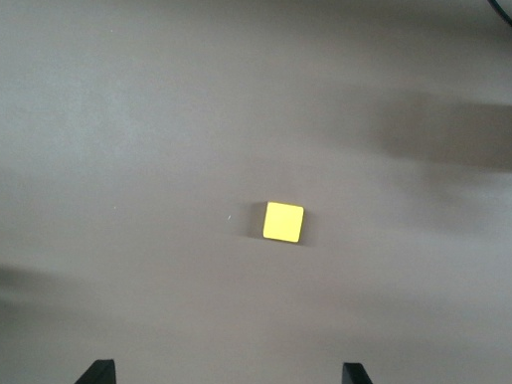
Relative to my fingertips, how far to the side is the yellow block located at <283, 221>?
right by 5 cm

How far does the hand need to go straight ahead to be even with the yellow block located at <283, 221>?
38 cm

